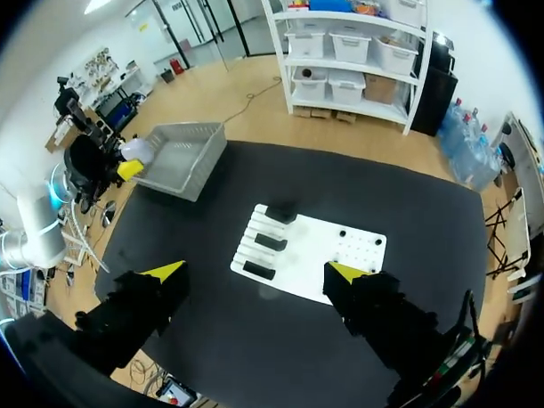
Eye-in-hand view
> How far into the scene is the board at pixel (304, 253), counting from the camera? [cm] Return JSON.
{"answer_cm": 35.8}
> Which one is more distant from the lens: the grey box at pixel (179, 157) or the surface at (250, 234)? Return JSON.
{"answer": "grey box at pixel (179, 157)"}
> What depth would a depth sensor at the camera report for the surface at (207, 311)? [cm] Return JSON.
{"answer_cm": 33.7}
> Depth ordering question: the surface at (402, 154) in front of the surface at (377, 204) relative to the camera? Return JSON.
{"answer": false}
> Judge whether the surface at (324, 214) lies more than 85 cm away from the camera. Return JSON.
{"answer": false}
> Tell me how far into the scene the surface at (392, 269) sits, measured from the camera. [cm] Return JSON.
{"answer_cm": 30.7}
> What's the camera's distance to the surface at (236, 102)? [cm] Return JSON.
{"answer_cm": 196.9}
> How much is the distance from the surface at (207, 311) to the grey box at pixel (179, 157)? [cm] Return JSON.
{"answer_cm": 48.8}
